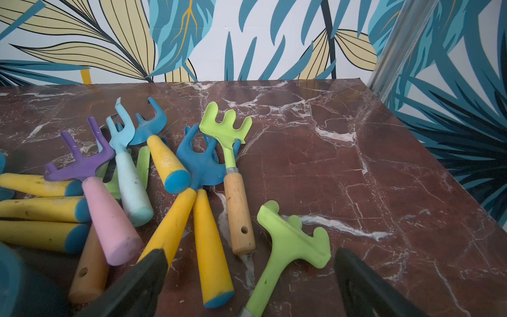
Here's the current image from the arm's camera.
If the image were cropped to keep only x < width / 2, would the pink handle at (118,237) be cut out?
No.
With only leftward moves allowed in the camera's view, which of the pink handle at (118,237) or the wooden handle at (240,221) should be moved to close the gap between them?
The wooden handle.
